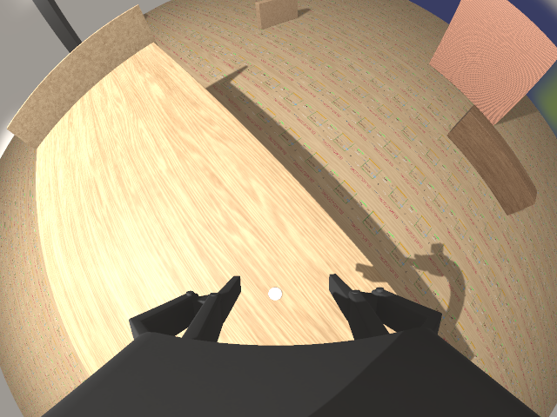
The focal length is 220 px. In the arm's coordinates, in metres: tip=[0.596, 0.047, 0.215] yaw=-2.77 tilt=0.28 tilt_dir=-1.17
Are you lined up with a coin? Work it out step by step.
Coin: pixel (275, 294)
Spot straight below the gripper: (285, 277)
Error right in the image ≈ -0.020 m
Error up in the image ≈ -0.031 m
Image right, in the arm's axes = (cos(yaw), sin(yaw)) = (cos(-2.77), sin(-2.77)) = (-0.932, -0.363)
Image up, in the arm's axes = (-sin(yaw), cos(yaw)) = (0.363, -0.932)
Move = error right × image right + error up × image up = -0.020 × (-0.932, -0.363) + (-0.031) × (0.363, -0.932) = (0.007, 0.036) m
New position = tip + move = (0.596, 0.047) + (0.007, 0.036) = (0.603, 0.083) m
Distance to move = √(0.007² + 0.036²) = 0.037 m
Lined up (within 0.02 m)? 0.037 ≥ 0.02, so no
